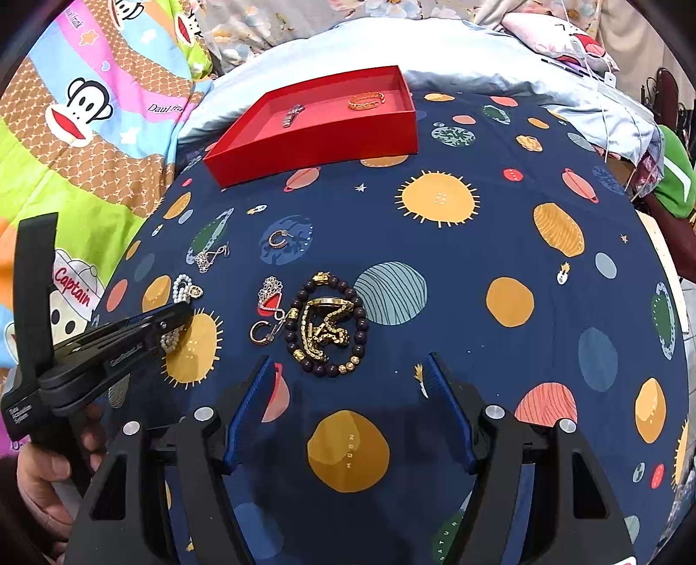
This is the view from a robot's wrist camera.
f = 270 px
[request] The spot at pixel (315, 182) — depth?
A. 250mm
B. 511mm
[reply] A
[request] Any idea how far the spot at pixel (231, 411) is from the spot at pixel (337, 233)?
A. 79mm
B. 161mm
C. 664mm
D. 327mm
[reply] B
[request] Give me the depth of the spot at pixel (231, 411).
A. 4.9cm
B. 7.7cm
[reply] B
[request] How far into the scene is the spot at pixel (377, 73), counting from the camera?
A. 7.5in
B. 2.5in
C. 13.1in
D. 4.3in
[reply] C
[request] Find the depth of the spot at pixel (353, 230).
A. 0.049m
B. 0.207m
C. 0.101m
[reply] B
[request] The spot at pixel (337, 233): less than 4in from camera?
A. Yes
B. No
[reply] B
